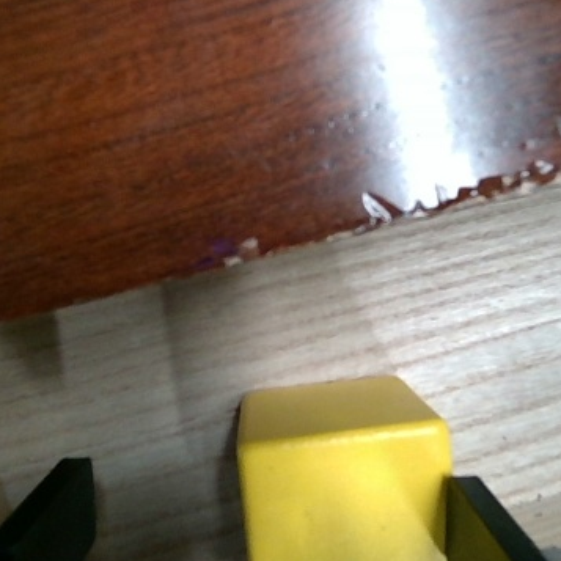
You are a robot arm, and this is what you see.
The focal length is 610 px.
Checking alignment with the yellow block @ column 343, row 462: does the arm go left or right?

right

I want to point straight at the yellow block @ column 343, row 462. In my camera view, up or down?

up

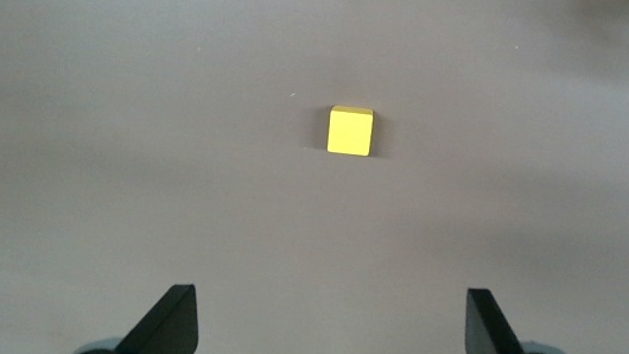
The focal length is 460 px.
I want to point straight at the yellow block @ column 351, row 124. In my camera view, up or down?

up

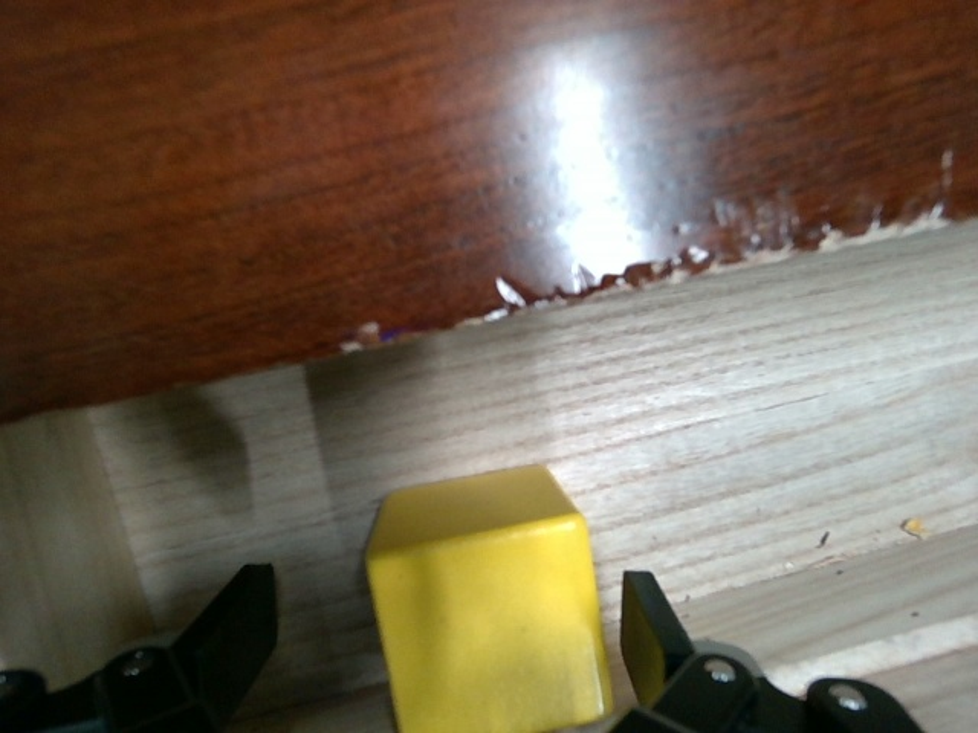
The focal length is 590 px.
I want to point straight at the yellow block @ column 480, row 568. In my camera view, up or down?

up

